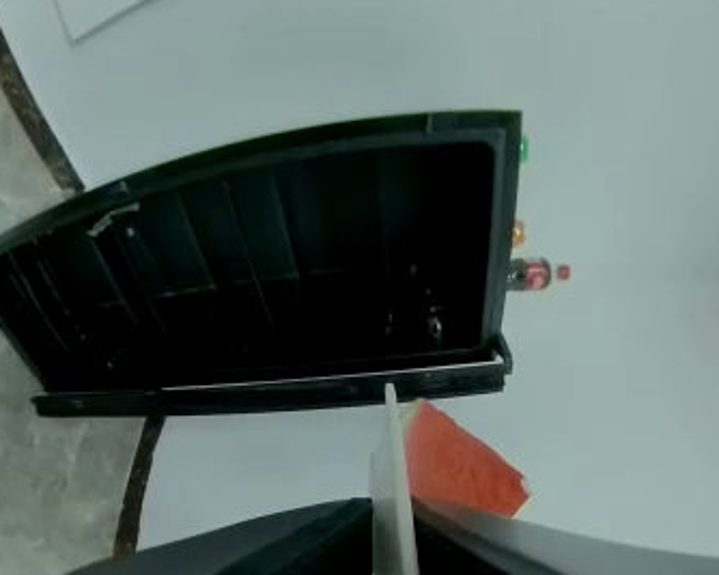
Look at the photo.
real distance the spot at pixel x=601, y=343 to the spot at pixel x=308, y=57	106.3 centimetres
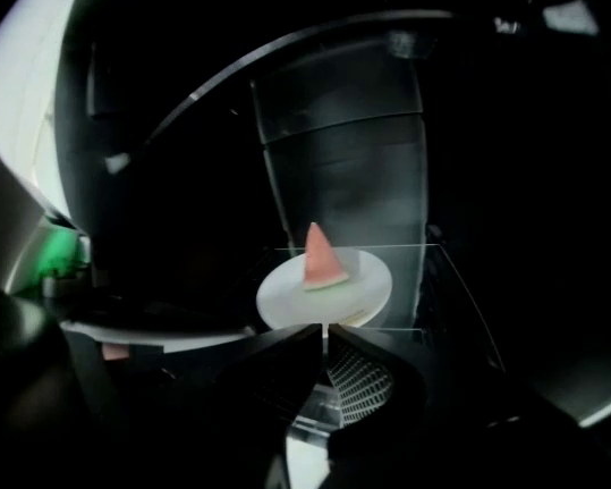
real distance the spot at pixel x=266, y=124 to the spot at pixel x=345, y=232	25.3 centimetres
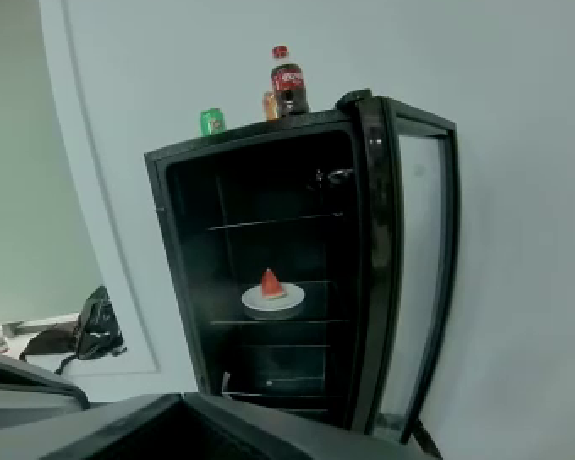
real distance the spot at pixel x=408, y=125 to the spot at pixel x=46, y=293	132.1 centimetres
